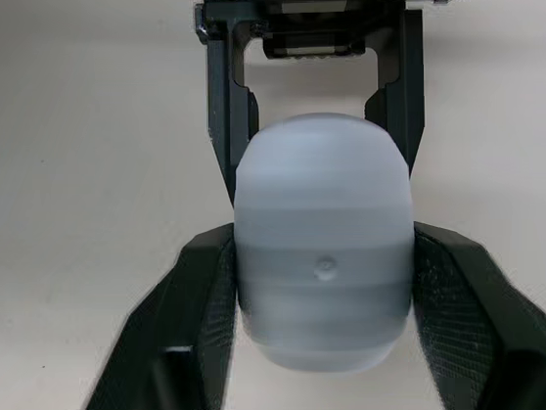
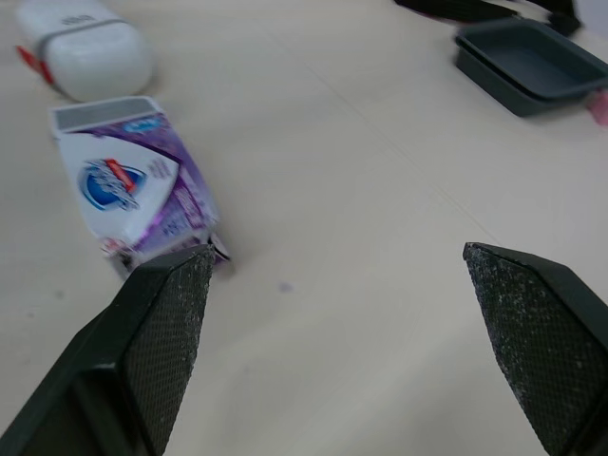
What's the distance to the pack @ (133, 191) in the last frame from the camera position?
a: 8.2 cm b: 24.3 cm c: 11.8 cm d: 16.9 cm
d

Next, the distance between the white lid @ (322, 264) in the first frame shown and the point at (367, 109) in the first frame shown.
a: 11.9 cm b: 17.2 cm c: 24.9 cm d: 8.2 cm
d

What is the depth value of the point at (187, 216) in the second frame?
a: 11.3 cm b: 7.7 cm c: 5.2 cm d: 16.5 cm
d

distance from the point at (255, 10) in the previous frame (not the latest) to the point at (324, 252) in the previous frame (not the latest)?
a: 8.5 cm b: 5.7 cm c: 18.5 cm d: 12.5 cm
a

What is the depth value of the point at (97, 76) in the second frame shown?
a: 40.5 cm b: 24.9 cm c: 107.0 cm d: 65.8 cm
b

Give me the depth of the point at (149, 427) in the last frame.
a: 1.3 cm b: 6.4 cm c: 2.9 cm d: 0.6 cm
b

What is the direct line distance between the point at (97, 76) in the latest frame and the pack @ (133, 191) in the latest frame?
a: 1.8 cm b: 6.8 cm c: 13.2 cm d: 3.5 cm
c

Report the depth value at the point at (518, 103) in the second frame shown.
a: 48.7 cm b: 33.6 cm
b

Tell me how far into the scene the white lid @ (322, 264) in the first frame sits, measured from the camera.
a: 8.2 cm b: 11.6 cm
a

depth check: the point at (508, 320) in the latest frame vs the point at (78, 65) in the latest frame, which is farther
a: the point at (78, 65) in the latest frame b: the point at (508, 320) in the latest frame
a

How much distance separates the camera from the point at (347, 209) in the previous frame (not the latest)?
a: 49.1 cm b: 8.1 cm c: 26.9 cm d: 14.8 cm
b

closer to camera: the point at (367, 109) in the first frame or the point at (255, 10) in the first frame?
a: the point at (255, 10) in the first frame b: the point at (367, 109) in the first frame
a

